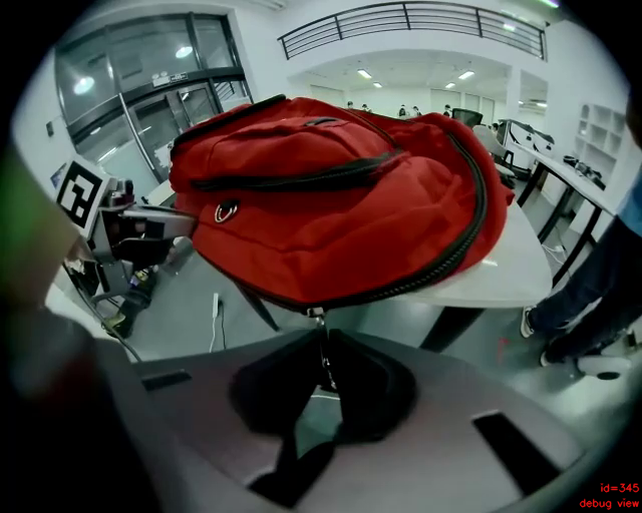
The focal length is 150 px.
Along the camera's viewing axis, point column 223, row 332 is 0.868 metres out.
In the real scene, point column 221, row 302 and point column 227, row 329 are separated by 0.236 metres, point to point.
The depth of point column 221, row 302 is 1.011 metres.
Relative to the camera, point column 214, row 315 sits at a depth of 0.947 metres.
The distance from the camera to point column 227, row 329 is 0.881 metres.
